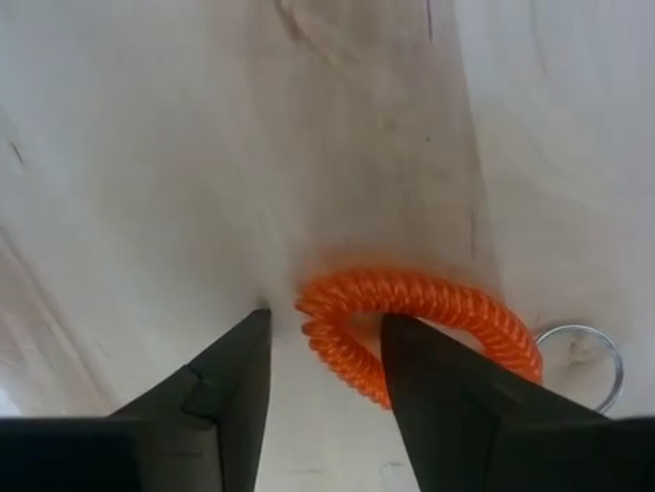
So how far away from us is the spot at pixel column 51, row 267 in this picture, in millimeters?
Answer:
89
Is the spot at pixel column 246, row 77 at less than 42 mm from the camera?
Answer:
No
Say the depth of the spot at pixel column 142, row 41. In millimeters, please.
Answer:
73
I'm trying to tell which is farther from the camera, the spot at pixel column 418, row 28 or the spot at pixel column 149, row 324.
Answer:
spot at pixel column 149, row 324
